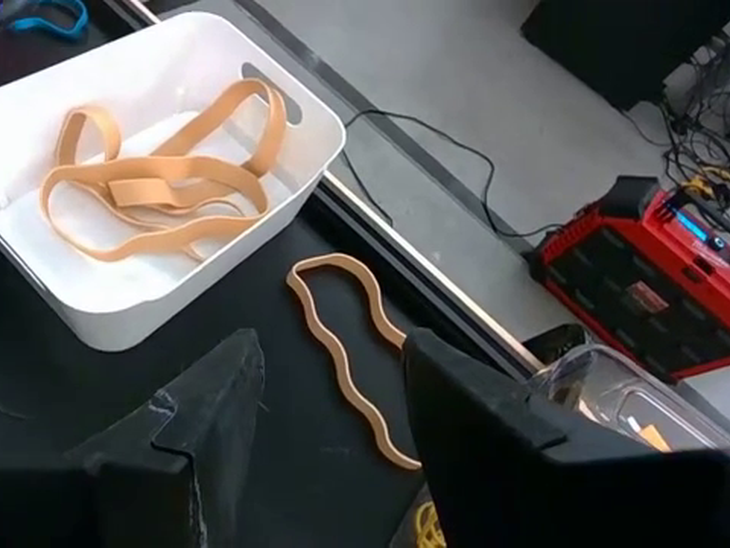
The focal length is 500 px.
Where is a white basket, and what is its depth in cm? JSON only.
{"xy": [154, 75], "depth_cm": 31.7}
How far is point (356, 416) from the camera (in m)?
0.309
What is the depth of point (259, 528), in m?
0.265
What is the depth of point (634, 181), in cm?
131.1
